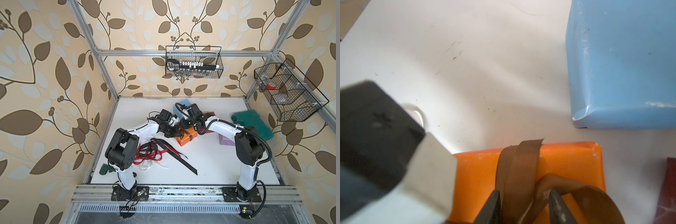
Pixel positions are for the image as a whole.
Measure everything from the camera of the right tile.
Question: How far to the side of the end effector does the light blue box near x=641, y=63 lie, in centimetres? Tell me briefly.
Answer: Approximately 9.8 centimeters right.

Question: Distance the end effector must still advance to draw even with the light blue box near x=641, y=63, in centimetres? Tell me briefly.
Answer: Close to 5.9 centimeters.

